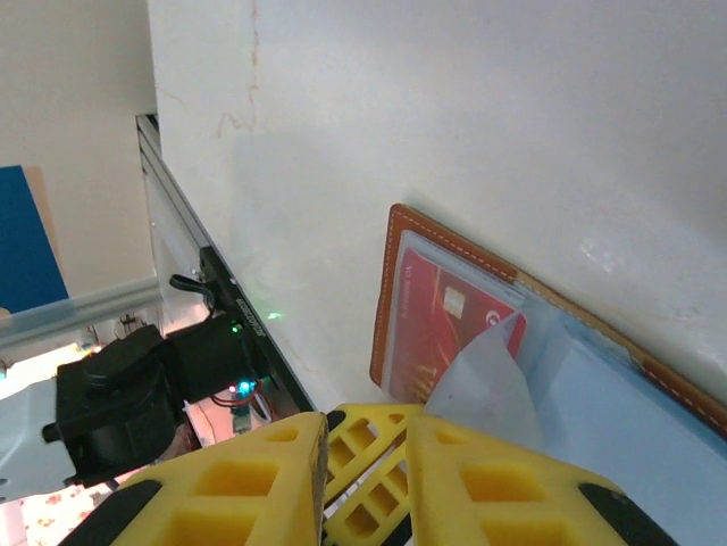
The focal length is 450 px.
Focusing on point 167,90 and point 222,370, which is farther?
point 167,90

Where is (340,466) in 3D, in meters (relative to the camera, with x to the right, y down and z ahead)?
(-0.008, 0.076, 0.176)

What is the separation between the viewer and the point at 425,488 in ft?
0.221

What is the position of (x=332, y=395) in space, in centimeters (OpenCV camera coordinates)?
(-1.9, 8.1, 29.7)

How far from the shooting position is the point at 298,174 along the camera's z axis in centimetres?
24.8

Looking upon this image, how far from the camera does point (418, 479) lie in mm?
76

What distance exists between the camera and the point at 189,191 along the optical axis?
0.435 meters

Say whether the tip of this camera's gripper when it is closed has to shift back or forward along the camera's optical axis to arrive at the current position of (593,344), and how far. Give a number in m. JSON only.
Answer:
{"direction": "forward", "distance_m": 0.032}

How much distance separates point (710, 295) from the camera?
10.4 cm

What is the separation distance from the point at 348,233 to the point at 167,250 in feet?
1.427

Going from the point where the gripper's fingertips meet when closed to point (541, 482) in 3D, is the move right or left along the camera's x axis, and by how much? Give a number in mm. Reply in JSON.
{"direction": "right", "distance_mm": 25}

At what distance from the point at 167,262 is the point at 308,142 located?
1.452 feet

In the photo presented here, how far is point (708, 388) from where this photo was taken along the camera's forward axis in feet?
0.360

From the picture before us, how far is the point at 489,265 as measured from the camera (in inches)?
5.96

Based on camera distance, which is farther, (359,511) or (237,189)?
(237,189)

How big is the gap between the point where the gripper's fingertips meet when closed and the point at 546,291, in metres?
0.077

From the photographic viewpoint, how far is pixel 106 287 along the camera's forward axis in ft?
2.165

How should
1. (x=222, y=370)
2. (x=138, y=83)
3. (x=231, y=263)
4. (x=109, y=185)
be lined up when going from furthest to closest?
(x=109, y=185)
(x=138, y=83)
(x=231, y=263)
(x=222, y=370)

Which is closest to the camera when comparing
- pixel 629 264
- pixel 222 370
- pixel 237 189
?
pixel 629 264

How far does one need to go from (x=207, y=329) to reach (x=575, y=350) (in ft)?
0.999

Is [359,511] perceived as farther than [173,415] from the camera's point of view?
No

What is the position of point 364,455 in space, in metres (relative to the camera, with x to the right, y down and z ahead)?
(0.001, 0.073, 0.177)

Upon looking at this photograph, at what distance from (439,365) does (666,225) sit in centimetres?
10.1

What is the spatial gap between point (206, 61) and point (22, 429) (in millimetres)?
268

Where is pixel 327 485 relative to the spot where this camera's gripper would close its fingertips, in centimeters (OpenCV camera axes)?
(-1.4, 4.7, 7.6)

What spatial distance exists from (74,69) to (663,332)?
0.544 meters

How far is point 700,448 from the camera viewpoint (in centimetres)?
11.0
